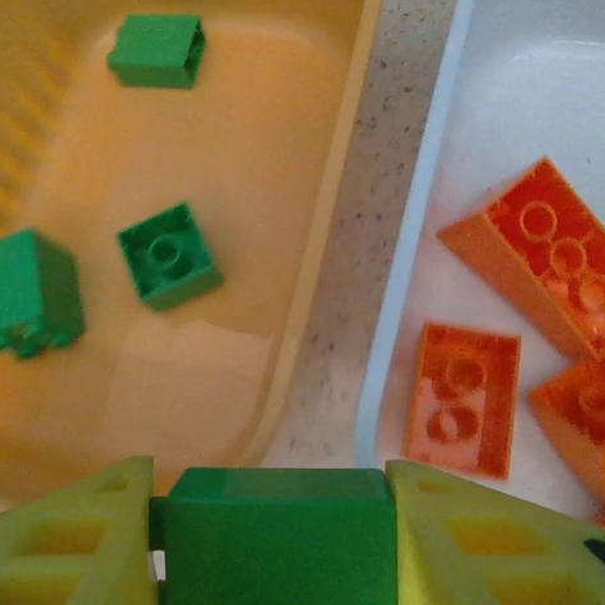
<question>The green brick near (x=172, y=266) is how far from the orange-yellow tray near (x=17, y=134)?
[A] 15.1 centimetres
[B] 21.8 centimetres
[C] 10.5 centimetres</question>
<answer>[C] 10.5 centimetres</answer>
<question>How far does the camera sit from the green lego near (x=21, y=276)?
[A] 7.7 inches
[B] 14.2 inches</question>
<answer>[A] 7.7 inches</answer>
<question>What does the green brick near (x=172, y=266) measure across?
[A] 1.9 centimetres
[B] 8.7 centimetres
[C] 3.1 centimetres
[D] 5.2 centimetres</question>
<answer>[C] 3.1 centimetres</answer>
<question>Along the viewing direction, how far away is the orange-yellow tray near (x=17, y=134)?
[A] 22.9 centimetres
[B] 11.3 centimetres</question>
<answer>[A] 22.9 centimetres</answer>
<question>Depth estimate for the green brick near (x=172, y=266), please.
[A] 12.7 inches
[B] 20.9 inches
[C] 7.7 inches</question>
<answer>[C] 7.7 inches</answer>
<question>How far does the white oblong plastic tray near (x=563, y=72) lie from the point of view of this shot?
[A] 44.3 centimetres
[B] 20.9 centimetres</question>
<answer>[B] 20.9 centimetres</answer>
